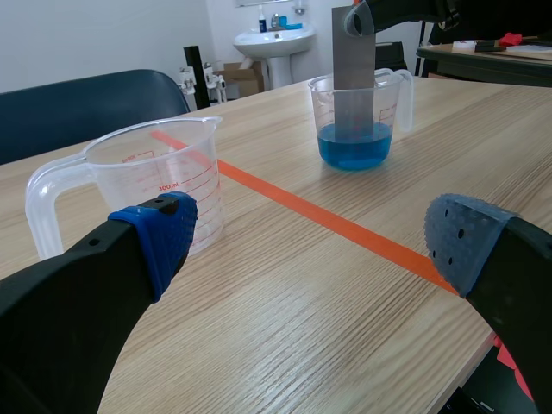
Determine whether the spot at pixel [266, 79] is positioned at a distance of less than 500 centimetres from the camera. True or false?
Answer: True
Determine whether the spot at pixel [499, 254] is positioned at a distance of less than 4.2 centimetres from the camera. True or false?
Answer: False
Determine whether the spot at pixel [153, 35] is positioned at a distance of less than 90 centimetres from the camera. True or false?
Answer: False
Determine whether the spot at pixel [260, 132] is positioned at a distance of less than 30 centimetres from the camera. True or false?
Answer: False
Determine whether the spot at pixel [13, 185] is positioned at a distance of less than 110 centimetres from the camera. True or false?
Answer: True
